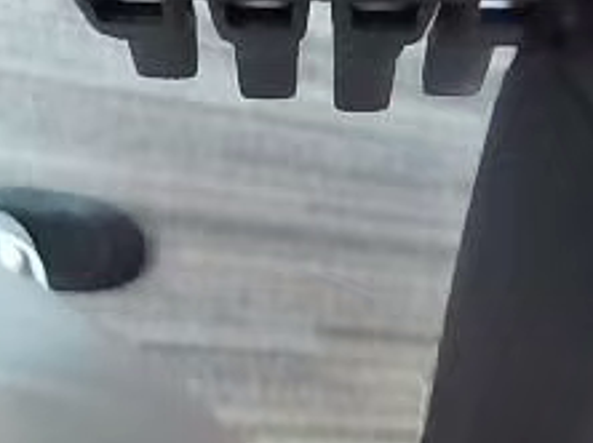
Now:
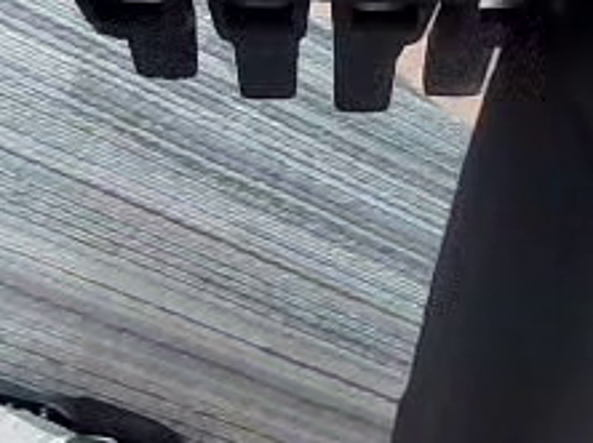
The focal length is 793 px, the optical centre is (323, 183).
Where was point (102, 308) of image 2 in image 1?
[157, 203]
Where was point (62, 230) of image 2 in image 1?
[99, 140]
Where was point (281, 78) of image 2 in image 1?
on the gripper
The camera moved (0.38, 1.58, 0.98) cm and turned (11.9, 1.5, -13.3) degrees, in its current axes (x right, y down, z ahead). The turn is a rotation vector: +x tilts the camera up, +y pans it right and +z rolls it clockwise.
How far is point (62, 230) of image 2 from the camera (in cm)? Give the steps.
Same point in image 1: (99, 140)
Lens distortion: small
Without the rotation = (99, 140) rotated by (-11.9, -1.5, 13.3) degrees = (73, 251)
Shift in y = 251 - 230 = 21 px
Pixels from centre = 251 - 183 = 68 px
Depth = (focal length * move down - pixels from centre * move ahead) / shift = (793 * 1.58 - 68 * 0.98) / 21 = (1252.94 - 66.64) / 21 = 1186.3 / 21 = 56.5 cm
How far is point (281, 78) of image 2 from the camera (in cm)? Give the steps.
Same point in image 1: it moves with the camera, so can't triangulate
Depth ~ 14.1 cm
